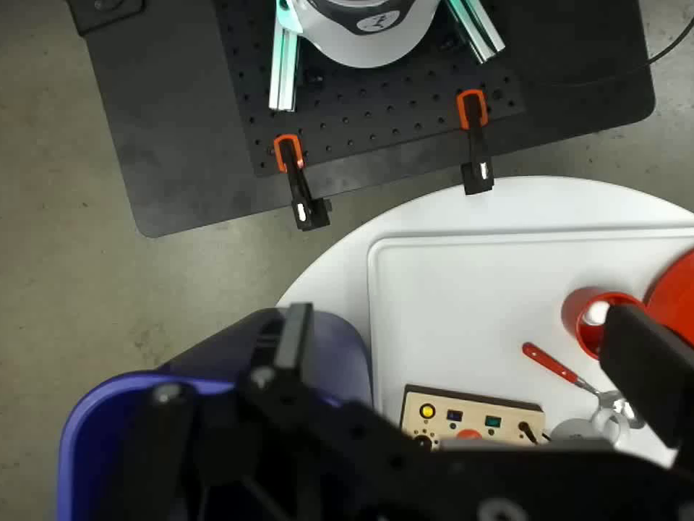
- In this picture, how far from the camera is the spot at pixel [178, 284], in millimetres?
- Looks like 1751 millimetres.
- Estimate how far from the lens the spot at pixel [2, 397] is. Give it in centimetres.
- 188 centimetres from the camera.
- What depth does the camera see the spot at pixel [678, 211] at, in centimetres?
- It's 71 centimetres away.
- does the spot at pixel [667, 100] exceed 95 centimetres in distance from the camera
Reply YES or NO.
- YES
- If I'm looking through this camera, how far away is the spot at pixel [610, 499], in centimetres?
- It's about 8 centimetres away.
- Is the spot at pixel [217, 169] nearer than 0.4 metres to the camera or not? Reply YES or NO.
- NO
